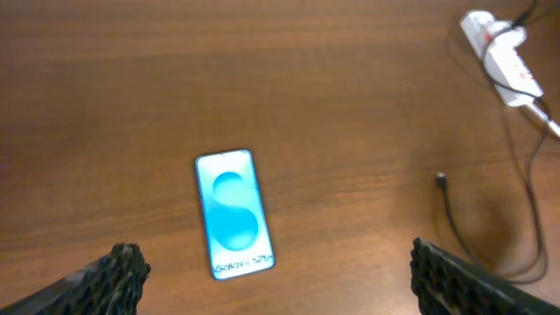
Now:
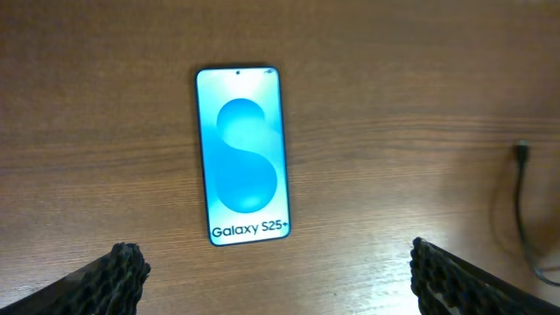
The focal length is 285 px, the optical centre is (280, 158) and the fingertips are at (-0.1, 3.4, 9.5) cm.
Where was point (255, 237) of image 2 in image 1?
[249, 270]
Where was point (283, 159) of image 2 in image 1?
[262, 209]
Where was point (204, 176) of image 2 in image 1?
[206, 227]
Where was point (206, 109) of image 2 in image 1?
[204, 182]
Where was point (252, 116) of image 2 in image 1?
[236, 182]
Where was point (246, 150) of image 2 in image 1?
[234, 205]
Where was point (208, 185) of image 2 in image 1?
[209, 233]
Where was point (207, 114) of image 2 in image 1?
[206, 185]
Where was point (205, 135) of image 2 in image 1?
[205, 199]
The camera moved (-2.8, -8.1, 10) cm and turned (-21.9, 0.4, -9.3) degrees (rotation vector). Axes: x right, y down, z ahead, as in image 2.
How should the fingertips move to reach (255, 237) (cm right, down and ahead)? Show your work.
Match in image 1: (249, 270)
Lens distortion: small
Corrected for the turn = (249, 270) rotated by (21.9, -0.4, 9.3) degrees = (241, 150)
Shift in y = 150 − 237 = -87 px
Pixels from centre = 150 − 158 = -8 px
Depth = (focal length × move down − pixels from centre × move ahead) / shift = (285 × (-8.1) − (-8) × 10) / (-87) = (-2308.5 − (-80)) / (-87) = -2228.5 / (-87) = 25.6 cm
Right of the camera = (x − centre x) × depth / focal length = (255 − 280) × 25.6 / 285 = -2.2 cm
Down from the camera = (y − centre y) × depth / focal length = (237 − 158) × 25.6 / 285 = 7.1 cm
From the fingertips = (right, down, depth) − fingertips = (-2.2, 7.1, 25.6) − (-0.1, 3.4, 9.5) = (-2.1, 3.7, 16.1) cm
Is that point where the fingertips would close? no
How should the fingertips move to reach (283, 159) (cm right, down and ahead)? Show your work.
Match in image 1: (262, 209)
Lens distortion: small
Corrected for the turn = (262, 209) rotated by (21.9, -0.4, 9.3) degrees = (261, 95)
Shift in y = 95 − 159 = -64 px
Pixels from centre = 95 − 158 = -63 px
Depth = (focal length × move down − pixels from centre × move ahead) / shift = (285 × (-8.1) − (-63) × 10) / (-64) = (-2308.5 − (-630)) / (-64) = -1678.5 / (-64) = 26.2 cm
Right of the camera = (x − centre x) × depth / focal length = (283 − 280) × 26.2 / 285 = 0.3 cm
Down from the camera = (y − centre y) × depth / focal length = (159 − 158) × 26.2 / 285 = 0.1 cm
From the fingertips = (right, down, depth) − fingertips = (0.3, 0.1, 26.2) − (-0.1, 3.4, 9.5) = (0.4, -3.3, 16.7) cm
Is that point where the fingertips would close? no
